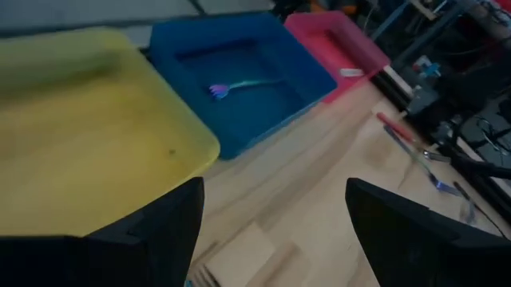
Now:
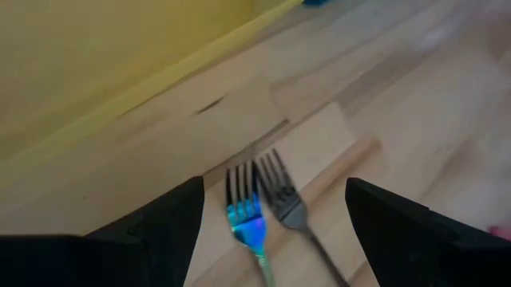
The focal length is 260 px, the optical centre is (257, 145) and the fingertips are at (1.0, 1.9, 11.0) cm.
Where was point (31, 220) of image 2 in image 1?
out of view
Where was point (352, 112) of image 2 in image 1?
[269, 227]
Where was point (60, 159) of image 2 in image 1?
out of view
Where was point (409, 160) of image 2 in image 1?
[327, 258]
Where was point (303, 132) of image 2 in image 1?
[231, 249]
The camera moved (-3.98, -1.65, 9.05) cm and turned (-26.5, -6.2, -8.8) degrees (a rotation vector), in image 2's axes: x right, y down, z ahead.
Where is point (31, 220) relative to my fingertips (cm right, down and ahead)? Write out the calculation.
In image 1: out of view, so can't triangulate
Depth by eye ≈ 13.4 cm
Right of the camera ≈ -11.8 cm
Down from the camera ≈ 3.9 cm
Offset = (right, down, depth) − fingertips = (-11.8, 3.9, 13.4) − (1.0, 1.9, 11.0) = (-12.8, 2.0, 2.4) cm
Between the fingers? no
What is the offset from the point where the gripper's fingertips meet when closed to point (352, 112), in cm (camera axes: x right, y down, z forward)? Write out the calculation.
In image 1: (269, 227)
Lens distortion: small
Corrected for the turn = (269, 227) rotated by (26.5, 6.2, 8.8) degrees = (294, 107)
Parallax in x = 294 − 352 = -58 px
Pixels from centre = 294 − 257 = 37 px
Depth = (focal length × move right − pixels from centre × move ahead) / parallax = (260 × (-3.98) − 37 × 9.05) / (-58) = (-1034.8 − 334.85) / (-58) = -1369.65 / (-58) = 23.6 cm
Right of the camera = (x − centre x) × depth / focal length = (352 − 257) × 23.6 / 260 = 8.6 cm
Down from the camera = (y − centre y) × depth / focal length = (112 − 145) × 23.6 / 260 = -3.0 cm
Offset = (right, down, depth) − fingertips = (8.6, -3.0, 23.6) − (1.0, 1.9, 11.0) = (7.6, -4.9, 12.6) cm
Between the fingers? no
